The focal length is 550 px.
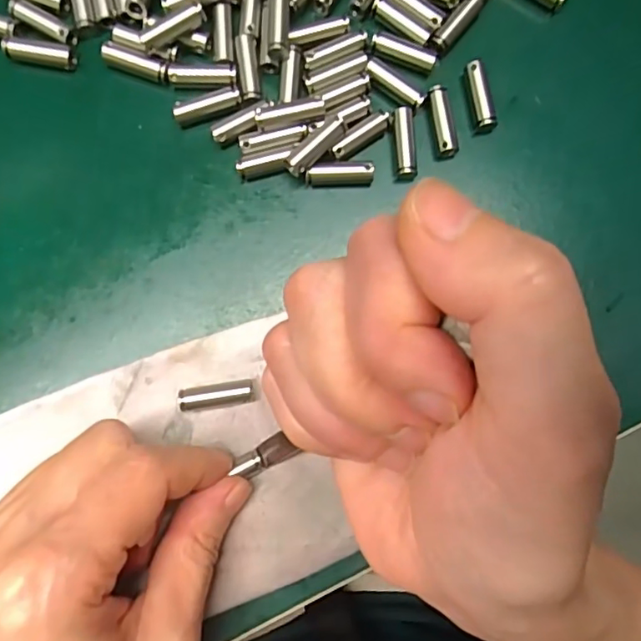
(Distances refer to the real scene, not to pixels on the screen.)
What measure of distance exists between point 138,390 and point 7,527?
0.206 ft

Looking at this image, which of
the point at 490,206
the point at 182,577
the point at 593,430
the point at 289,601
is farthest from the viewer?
the point at 490,206

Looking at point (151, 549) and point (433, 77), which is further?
point (433, 77)

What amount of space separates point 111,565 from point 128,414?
0.212 feet

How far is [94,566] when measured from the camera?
12.7 cm

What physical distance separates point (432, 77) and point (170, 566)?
7.50 inches

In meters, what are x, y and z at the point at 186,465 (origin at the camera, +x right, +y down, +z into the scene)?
(-0.038, 0.041, 0.156)

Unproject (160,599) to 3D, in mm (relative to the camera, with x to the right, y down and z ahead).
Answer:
(-44, 77, 151)

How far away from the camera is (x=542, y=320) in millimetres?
84

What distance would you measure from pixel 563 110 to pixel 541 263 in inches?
5.93

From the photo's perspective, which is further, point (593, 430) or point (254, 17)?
point (254, 17)

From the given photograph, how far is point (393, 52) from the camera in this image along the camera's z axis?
20.2 centimetres

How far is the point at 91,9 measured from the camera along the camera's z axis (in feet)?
0.658

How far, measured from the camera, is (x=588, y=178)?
0.205 m

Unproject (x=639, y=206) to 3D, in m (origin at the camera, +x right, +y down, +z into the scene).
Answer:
(0.121, -0.043, 0.207)

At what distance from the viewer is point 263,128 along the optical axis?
0.194 meters

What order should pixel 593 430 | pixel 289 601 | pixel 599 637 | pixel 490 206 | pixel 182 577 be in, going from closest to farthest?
pixel 593 430
pixel 599 637
pixel 182 577
pixel 289 601
pixel 490 206

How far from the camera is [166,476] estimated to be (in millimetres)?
147

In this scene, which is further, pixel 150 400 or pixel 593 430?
pixel 150 400

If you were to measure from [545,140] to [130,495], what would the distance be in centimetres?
18.5

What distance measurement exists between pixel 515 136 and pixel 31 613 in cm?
20.9

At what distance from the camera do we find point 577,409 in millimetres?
86

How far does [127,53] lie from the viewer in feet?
0.656
